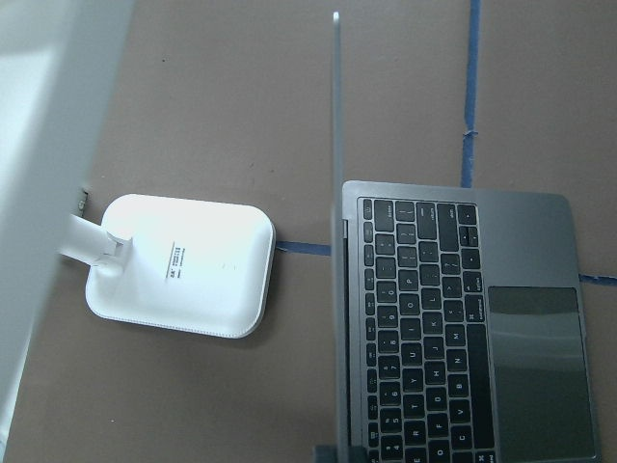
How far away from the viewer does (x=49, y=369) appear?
0.429m

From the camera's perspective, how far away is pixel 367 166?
435mm

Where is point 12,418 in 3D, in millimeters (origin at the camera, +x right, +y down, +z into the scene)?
(-282, 175, 422)

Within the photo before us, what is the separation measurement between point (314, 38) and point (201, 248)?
0.822 feet

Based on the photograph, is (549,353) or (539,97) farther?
(539,97)

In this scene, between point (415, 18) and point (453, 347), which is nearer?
point (453, 347)

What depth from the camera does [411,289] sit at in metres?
0.384

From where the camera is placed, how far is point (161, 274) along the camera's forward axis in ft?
1.373

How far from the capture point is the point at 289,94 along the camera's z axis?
462 mm

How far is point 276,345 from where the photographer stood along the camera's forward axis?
1.334 ft

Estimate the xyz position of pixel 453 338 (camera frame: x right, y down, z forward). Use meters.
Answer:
(0.121, 0.087, 0.376)

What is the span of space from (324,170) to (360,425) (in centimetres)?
23.2

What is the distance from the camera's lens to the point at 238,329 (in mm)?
401

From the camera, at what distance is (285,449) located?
387mm

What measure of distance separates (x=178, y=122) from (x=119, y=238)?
0.445ft

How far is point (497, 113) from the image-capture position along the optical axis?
0.431 metres

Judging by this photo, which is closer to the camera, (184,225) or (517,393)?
(517,393)

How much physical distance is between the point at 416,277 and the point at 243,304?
0.155m

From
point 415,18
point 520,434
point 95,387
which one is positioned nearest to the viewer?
point 520,434

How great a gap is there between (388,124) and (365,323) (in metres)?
0.196

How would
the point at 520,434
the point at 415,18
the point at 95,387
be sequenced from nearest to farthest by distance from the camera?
the point at 520,434, the point at 95,387, the point at 415,18

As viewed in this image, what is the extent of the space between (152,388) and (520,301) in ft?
1.105

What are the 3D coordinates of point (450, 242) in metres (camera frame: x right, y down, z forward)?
(0.125, 0.007, 0.396)
